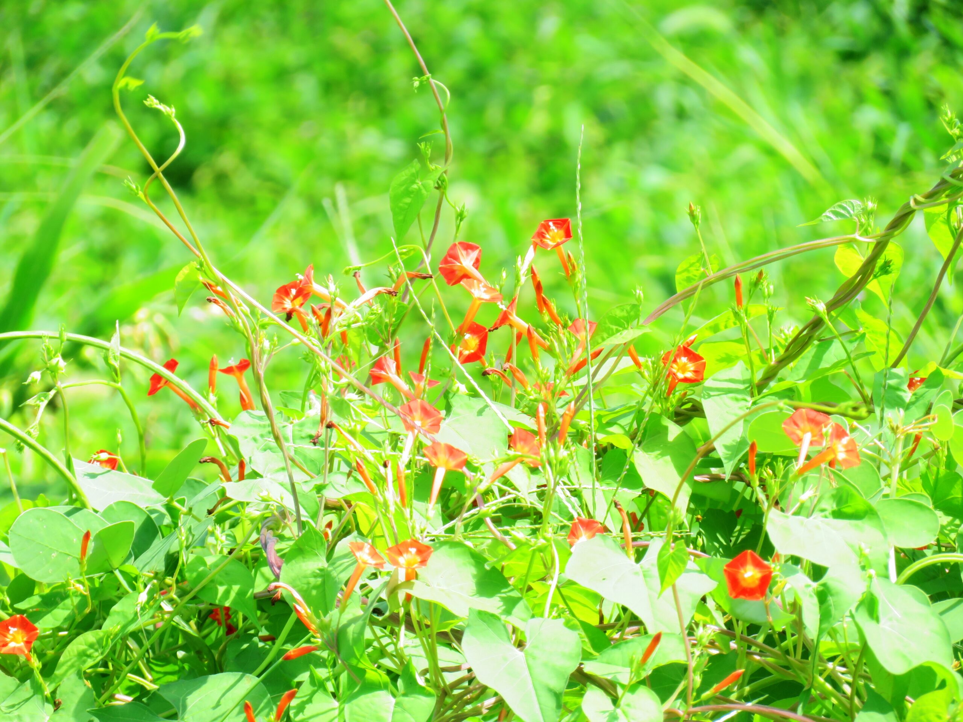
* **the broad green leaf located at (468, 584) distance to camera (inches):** 21.5
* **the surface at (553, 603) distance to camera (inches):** 23.5
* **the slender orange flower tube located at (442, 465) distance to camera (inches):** 22.6
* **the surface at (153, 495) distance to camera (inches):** 25.4
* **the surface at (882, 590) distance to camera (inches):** 21.0
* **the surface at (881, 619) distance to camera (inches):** 20.9
